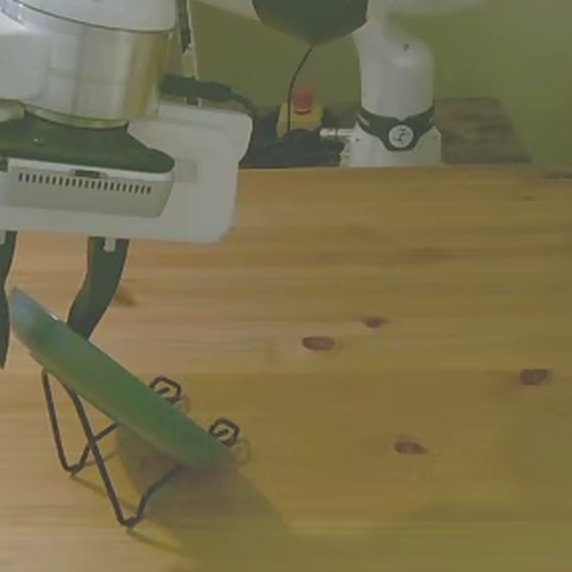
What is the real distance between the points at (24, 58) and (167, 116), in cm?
8.5
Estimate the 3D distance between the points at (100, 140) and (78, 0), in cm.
7.5
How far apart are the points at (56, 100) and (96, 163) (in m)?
0.056
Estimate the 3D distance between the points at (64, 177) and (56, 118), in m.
0.040
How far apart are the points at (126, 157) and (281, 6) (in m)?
0.117
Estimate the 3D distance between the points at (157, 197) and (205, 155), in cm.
3.6
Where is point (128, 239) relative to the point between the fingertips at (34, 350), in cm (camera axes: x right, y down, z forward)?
6.4, -7.0, -2.9
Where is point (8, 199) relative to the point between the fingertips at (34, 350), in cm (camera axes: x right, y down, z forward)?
0.9, -9.1, -7.2
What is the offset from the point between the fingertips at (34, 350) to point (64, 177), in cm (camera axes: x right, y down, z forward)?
3.7, -10.3, -6.7
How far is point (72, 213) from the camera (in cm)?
42.5
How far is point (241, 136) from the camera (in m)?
0.453
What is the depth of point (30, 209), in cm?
41.6
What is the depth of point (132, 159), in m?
0.425
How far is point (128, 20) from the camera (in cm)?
36.2
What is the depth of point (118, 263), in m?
0.458
